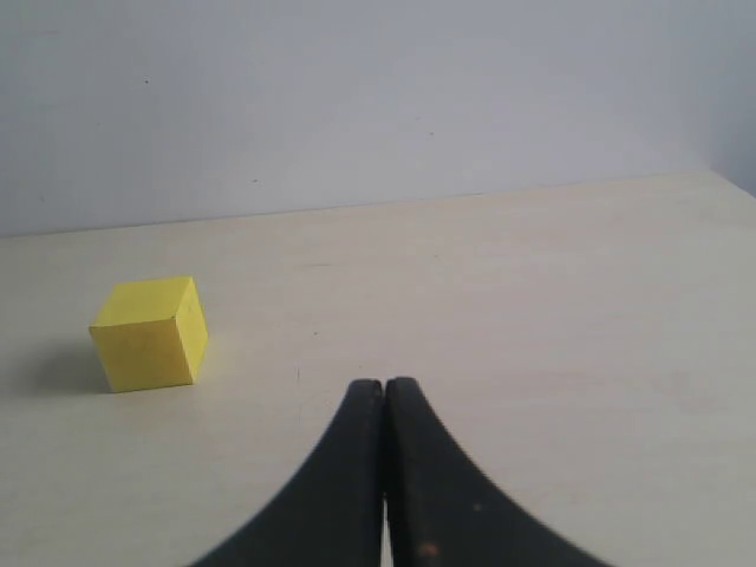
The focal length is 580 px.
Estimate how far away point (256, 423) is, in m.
0.372
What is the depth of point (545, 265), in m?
0.521
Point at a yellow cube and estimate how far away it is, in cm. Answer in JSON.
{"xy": [150, 332], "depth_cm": 39.3}
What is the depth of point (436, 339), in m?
0.435
